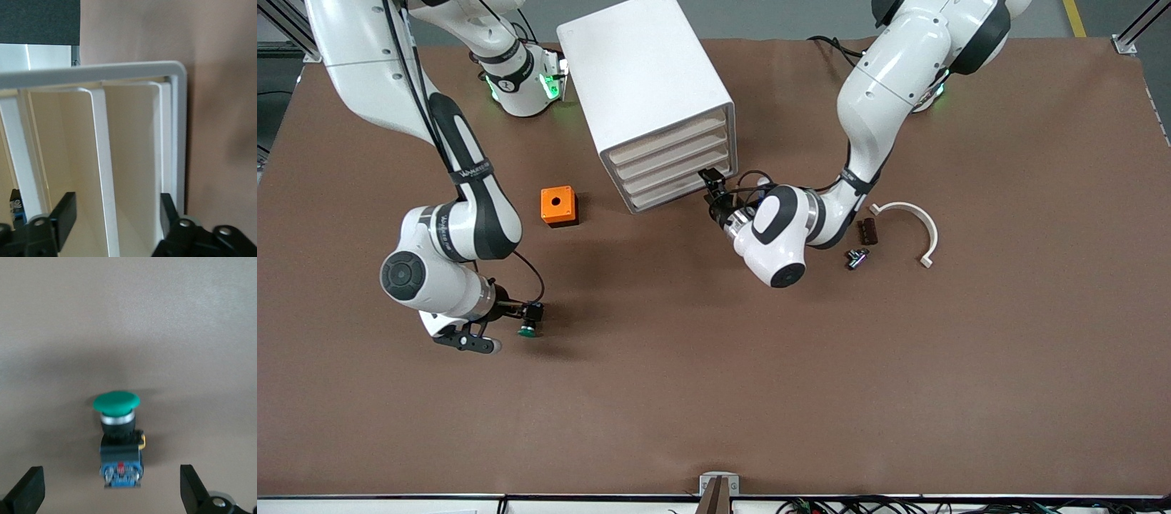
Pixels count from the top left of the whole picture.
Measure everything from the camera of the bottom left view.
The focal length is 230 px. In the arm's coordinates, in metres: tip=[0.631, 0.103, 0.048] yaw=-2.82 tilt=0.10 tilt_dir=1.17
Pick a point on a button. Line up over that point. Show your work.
Button: at (117, 434)
Where the gripper would land: (116, 451)
Gap right in the picture: about 0.000 m
Gap up in the picture: about 0.014 m
Picture right, in the arm's axes = (cos(yaw), sin(yaw)) = (cos(-2.82), sin(-2.82)) = (-0.949, -0.316)
Picture up, in the arm's axes = (-sin(yaw), cos(yaw)) = (0.316, -0.949)
Move = gap right * picture right + gap up * picture up = 0.000 * (-0.949, -0.316) + 0.014 * (0.316, -0.949) = (0.004, -0.013) m
Goal = tip + move = (0.631, 0.103) + (0.004, -0.013) = (0.635, 0.090) m
Length of the move = sqrt(0.004^2 + (-0.013)^2) = 0.014 m
Lined up before moving (within 0.02 m)? 0.014 < 0.02, so yes
